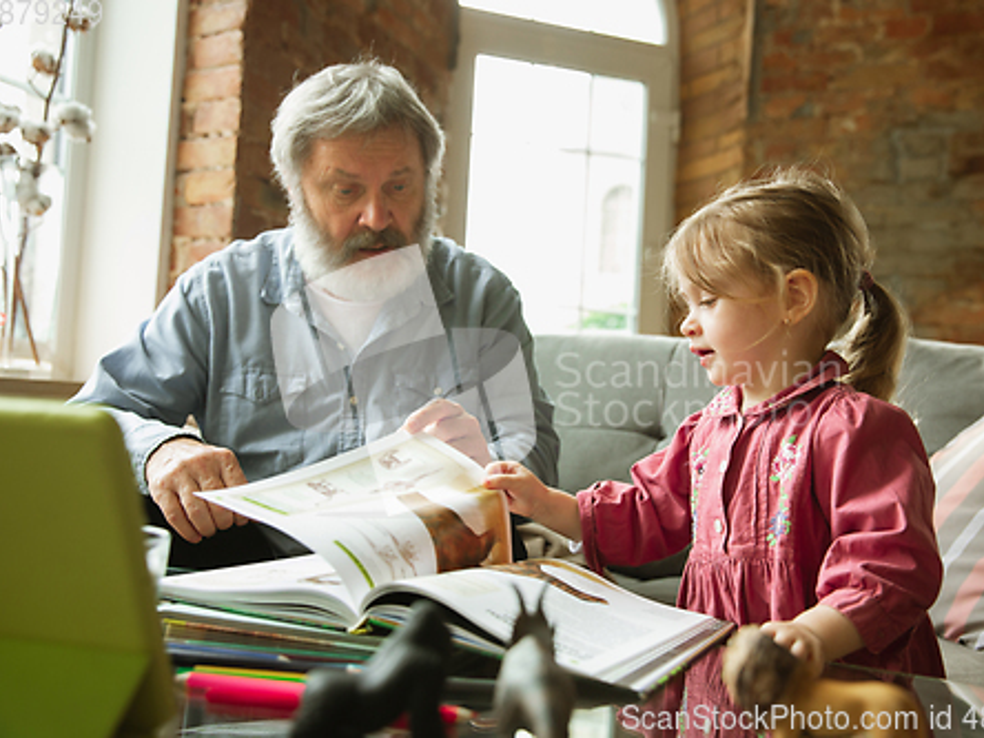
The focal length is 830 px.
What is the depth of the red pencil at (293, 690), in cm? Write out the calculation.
Edge pixels: (184, 686), (464, 712)
Physical size parallel to the image plane ≈ 17.2 cm
Size in pixels = √((464 − 184)² + (712 − 686)²) = 281 px
Depth = focal length × physical size ÷ size in pixels = 830 × 17.2 ÷ 281 = 50.8 cm
